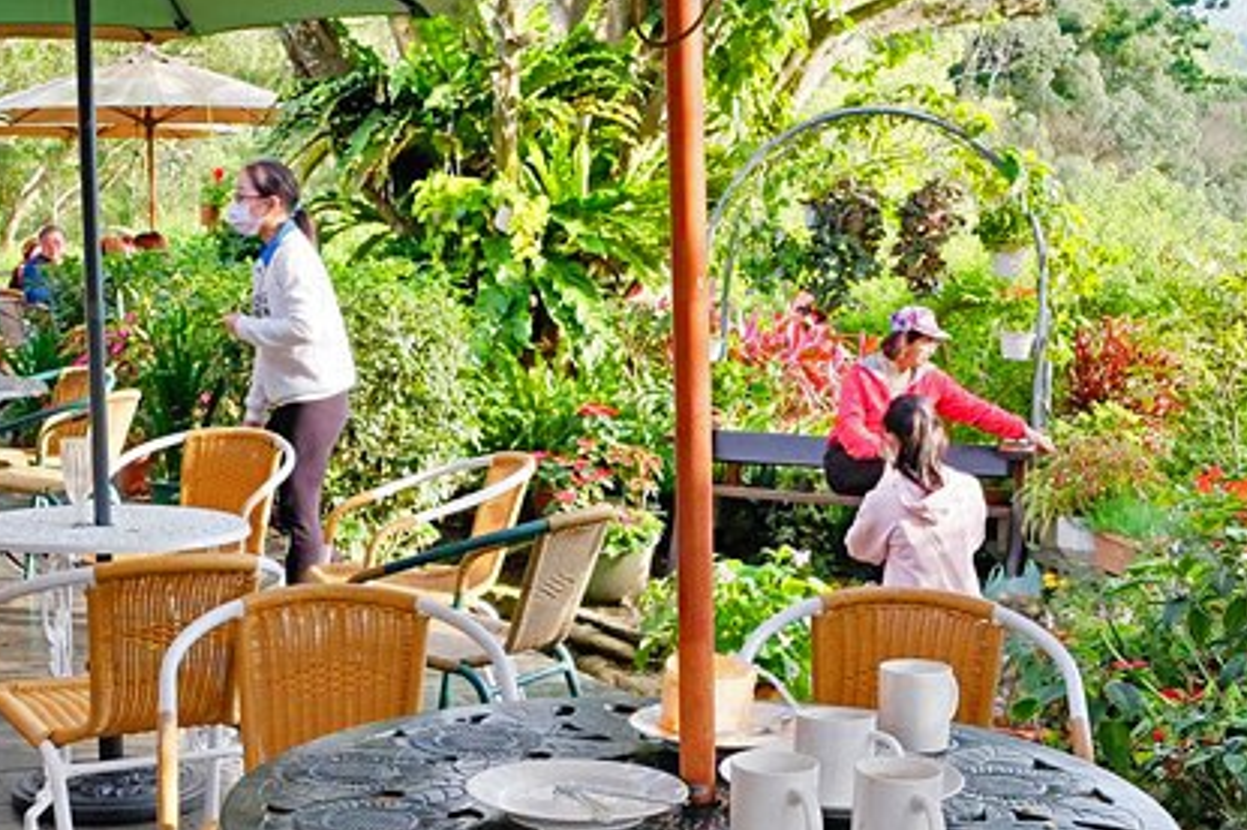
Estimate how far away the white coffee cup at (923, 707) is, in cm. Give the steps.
Edge pixels: (919, 657), (919, 754)
True size ≈ 12.3 cm
Apparent size = 754 - 657 = 97 px
Focal length ≈ 2080 px
Depth = focal length × true size / apparent size = 2080 × 12.3 / 97 = 263.8 cm
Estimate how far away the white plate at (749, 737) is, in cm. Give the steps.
Edge pixels: (629, 724), (787, 724)
True size ≈ 20.9 cm
Apparent size = 787 - 629 = 158 px
Depth = focal length × true size / apparent size = 2080 × 20.9 / 158 = 275.1 cm
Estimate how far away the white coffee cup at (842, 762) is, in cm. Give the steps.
Edge pixels: (793, 750), (903, 750)
True size ≈ 12.7 cm
Apparent size = 903 - 793 = 110 px
Depth = focal length × true size / apparent size = 2080 × 12.7 / 110 = 240.1 cm
